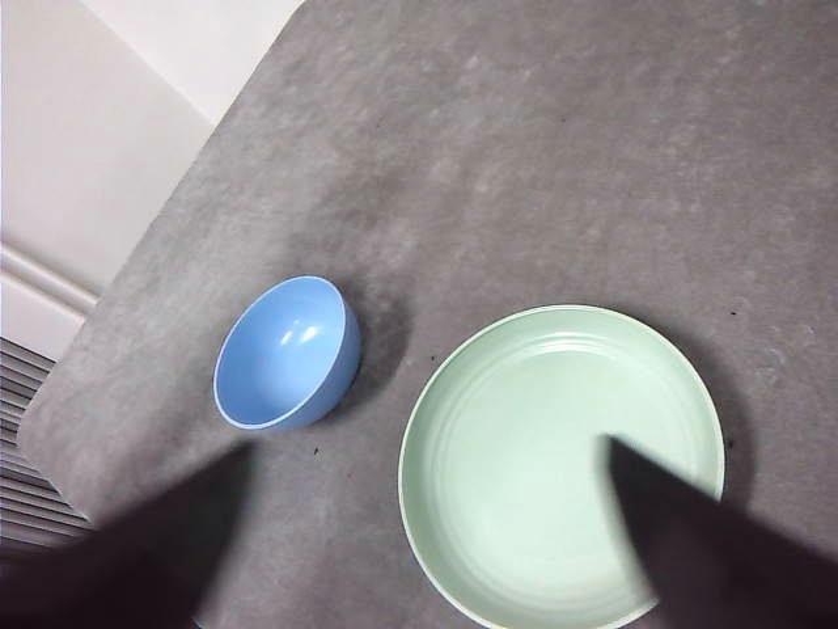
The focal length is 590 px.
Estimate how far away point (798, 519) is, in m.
0.296
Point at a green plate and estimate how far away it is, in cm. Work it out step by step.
Position in the image: (511, 514)
Edge pixels: (400, 467), (723, 467)
Apparent span = 723 - 400 = 323 px
True span ≈ 19.2 cm
Depth = focal length · true span / apparent span = 590 · 19.2 / 323 = 35.1 cm
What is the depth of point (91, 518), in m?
0.570
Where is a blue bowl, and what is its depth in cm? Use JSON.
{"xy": [290, 357], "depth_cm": 52.3}
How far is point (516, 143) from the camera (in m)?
0.534
